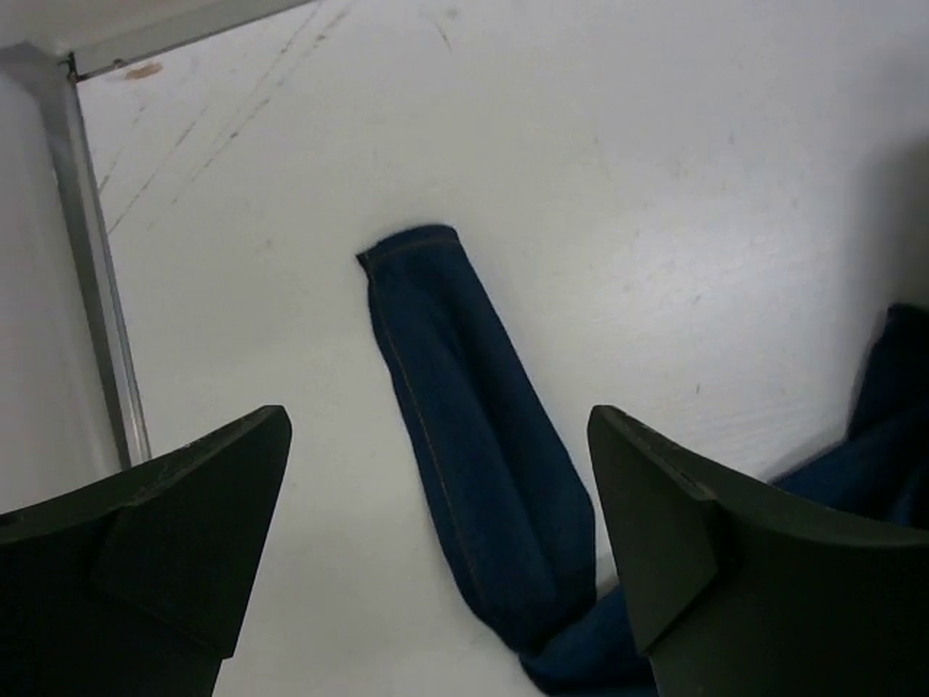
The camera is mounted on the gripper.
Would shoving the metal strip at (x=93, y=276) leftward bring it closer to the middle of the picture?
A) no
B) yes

A

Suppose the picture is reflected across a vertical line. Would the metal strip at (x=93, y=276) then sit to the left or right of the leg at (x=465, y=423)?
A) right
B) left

A

